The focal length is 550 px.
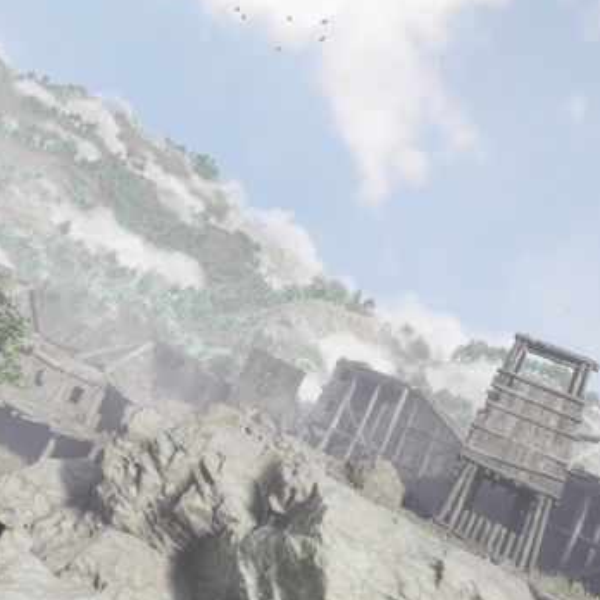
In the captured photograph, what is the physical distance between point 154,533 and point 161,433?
3.11 m

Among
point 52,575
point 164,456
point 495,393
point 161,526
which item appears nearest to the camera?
point 52,575

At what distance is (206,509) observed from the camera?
49.1 ft

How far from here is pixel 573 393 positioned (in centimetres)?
2083

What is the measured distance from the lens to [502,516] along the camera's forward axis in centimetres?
2825

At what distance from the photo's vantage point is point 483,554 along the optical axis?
16041 millimetres

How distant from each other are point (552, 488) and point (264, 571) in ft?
39.7

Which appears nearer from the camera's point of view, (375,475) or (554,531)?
(375,475)

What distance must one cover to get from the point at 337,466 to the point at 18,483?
10.7m

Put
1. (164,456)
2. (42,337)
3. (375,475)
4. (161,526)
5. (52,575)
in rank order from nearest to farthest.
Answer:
(52,575), (161,526), (164,456), (375,475), (42,337)

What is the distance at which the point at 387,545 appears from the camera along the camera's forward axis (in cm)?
1329

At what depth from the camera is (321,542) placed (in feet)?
40.4

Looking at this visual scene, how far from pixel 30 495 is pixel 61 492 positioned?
2.86 ft

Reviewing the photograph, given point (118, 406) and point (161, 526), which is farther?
point (118, 406)

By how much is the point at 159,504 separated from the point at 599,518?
20872 millimetres

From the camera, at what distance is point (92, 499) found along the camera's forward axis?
1657 centimetres

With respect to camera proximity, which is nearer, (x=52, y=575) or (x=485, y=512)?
(x=52, y=575)

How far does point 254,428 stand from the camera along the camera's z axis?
18227 millimetres

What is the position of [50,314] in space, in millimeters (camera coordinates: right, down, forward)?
(-26136, 1943, 59513)

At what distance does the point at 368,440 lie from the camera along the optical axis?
42997 millimetres

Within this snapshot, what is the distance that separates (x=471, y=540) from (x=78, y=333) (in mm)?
49155

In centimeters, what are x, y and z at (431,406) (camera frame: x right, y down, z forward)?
(1030, 844, 4190)

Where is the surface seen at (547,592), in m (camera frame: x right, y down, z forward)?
(7.21, 8.57, 15.39)
